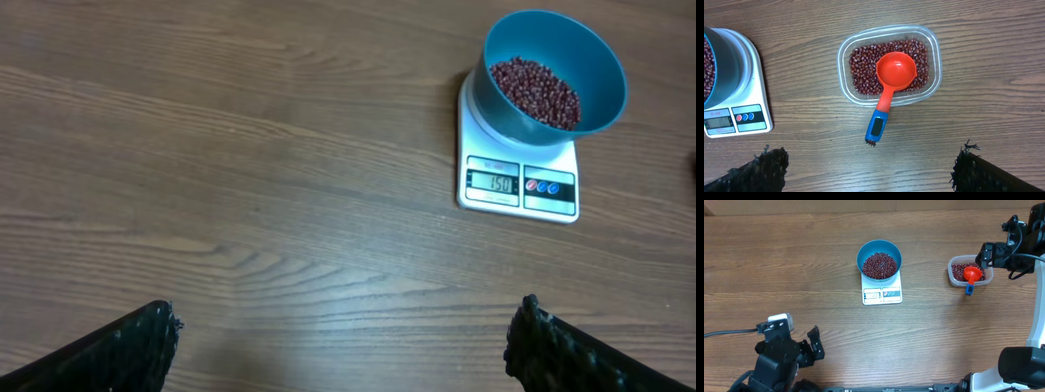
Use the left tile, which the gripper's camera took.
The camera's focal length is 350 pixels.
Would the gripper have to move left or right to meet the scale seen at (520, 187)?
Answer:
Right.
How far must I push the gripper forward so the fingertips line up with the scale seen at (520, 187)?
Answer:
31.8 cm.
